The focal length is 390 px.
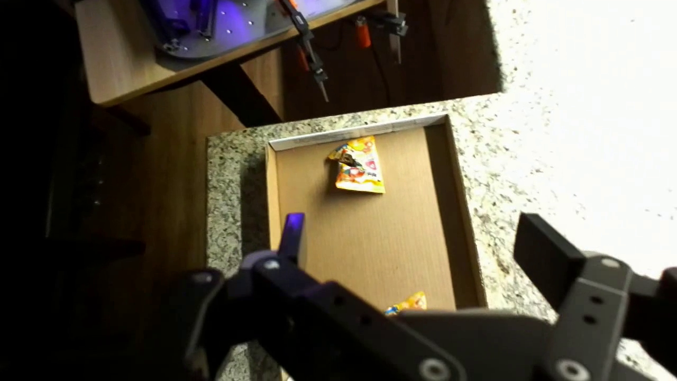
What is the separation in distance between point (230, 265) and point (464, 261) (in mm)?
400

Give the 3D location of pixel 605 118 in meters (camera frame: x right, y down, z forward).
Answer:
(0.450, -0.124, 0.661)

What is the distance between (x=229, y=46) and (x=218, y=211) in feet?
0.95

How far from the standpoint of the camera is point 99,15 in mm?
708

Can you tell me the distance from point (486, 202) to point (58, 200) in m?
1.21

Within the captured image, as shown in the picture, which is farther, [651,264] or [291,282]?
[651,264]

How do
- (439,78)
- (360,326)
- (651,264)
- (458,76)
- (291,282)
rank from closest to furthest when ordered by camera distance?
(360,326), (291,282), (651,264), (458,76), (439,78)

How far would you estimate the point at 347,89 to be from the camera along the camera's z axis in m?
1.53

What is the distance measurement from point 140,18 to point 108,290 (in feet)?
4.23

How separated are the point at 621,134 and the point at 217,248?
2.364 feet

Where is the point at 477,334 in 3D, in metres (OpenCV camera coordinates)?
(0.032, 0.034, 0.091)

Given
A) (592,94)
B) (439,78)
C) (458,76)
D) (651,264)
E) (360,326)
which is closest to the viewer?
(360,326)

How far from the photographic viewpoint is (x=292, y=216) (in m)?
0.15

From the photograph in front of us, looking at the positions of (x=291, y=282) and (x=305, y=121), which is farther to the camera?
(x=305, y=121)

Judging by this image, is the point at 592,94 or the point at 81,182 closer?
the point at 592,94

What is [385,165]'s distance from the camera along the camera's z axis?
2.285 feet

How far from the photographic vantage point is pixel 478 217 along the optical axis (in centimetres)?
64.9

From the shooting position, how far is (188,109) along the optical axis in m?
1.73

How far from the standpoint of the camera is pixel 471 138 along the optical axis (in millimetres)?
683

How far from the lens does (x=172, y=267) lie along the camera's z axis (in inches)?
62.12

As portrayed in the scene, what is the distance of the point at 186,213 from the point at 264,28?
1154 millimetres

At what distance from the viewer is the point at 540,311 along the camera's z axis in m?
0.61

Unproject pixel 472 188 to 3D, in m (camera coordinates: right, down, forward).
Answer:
(0.223, -0.005, 0.661)
